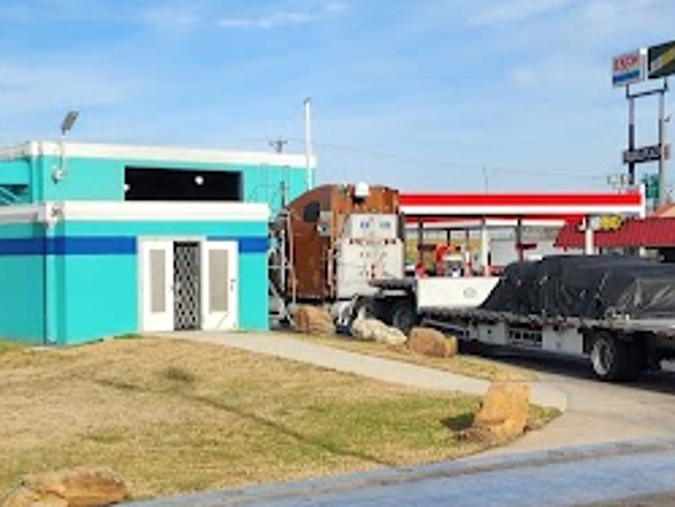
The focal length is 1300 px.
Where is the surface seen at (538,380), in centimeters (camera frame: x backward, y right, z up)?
(-2061, 320, -203)

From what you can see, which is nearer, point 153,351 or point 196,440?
point 196,440

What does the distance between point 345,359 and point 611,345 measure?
498cm

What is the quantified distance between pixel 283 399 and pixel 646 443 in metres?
12.1

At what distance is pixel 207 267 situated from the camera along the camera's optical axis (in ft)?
98.5

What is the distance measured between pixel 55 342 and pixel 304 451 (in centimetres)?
1569

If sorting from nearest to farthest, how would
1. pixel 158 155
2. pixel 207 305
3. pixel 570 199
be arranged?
pixel 207 305 → pixel 158 155 → pixel 570 199

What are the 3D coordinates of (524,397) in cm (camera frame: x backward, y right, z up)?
(-1471, 213, -164)

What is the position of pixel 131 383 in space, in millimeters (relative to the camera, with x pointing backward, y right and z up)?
(-20602, -3266, -2071)

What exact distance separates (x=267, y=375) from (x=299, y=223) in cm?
1108

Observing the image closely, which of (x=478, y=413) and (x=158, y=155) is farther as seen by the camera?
(x=158, y=155)

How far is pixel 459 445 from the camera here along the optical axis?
13880 millimetres

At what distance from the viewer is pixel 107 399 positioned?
18615 millimetres

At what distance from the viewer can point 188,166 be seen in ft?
119

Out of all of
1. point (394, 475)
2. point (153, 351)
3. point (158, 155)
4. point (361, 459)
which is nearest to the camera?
point (394, 475)

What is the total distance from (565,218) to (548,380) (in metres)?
32.6

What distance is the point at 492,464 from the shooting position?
568cm

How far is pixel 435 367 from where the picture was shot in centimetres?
2177

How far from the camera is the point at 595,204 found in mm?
52271

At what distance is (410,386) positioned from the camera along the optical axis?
19.0m

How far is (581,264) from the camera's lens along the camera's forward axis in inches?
836

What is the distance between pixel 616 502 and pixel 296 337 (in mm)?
23065

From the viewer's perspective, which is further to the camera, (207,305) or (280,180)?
(280,180)
